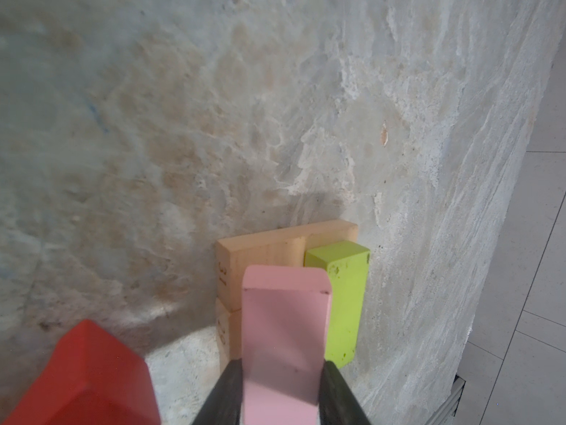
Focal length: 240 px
Query: Calculate the gripper-frame translation, excluding approach, that aligns the gripper with the pink bar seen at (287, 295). Use centimetres. Roughly is fine.
Result: 0 centimetres right, 4 centimetres up.
